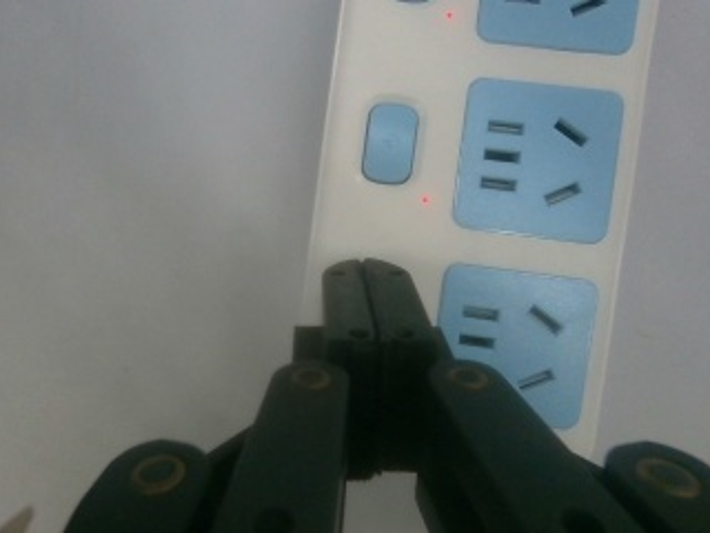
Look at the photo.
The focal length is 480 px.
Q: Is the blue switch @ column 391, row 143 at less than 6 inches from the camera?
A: Yep.
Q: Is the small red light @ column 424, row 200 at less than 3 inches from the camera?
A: Nope.
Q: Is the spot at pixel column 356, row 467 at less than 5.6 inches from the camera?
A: Yep.
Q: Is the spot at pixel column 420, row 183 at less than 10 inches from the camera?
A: Yep.
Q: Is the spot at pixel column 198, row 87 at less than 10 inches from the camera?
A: Yep.
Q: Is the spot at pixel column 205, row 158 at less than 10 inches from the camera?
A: Yep.
